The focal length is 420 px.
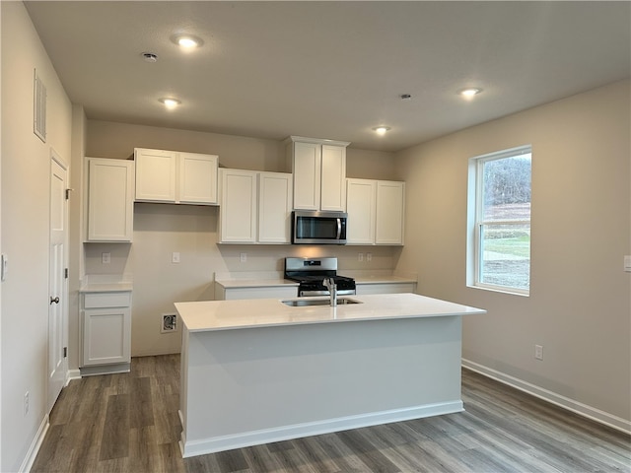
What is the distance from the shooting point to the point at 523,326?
3.88 m

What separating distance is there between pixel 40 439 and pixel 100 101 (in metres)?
2.76

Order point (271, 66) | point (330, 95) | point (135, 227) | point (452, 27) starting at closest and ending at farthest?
point (452, 27)
point (271, 66)
point (330, 95)
point (135, 227)

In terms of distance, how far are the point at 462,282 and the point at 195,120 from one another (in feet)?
11.0

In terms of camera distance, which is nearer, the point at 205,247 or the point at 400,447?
the point at 400,447

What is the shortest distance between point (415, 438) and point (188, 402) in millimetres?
1539

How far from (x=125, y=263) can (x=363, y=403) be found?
9.95 ft

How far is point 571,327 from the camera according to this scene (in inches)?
136

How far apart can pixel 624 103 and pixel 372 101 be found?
1.88 m

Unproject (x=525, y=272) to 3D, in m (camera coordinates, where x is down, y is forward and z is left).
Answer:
(0.34, 3.95, -1.97)

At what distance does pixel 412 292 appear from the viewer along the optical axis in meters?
5.36

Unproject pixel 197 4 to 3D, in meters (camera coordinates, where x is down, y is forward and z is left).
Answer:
(-1.21, 2.20, 0.61)

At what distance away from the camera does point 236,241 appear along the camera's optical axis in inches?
189

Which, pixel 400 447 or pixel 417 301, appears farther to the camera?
pixel 417 301

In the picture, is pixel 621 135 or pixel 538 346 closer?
pixel 621 135

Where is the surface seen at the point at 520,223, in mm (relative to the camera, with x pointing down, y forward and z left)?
(-127, 4016, -1948)

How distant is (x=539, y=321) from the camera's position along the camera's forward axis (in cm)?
372

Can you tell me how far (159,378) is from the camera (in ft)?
13.1

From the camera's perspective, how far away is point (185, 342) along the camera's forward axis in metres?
2.76

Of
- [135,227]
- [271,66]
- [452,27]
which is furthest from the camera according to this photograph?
[135,227]

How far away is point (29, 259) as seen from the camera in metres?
2.45

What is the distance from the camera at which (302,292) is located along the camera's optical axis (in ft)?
15.7

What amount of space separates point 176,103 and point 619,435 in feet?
14.4
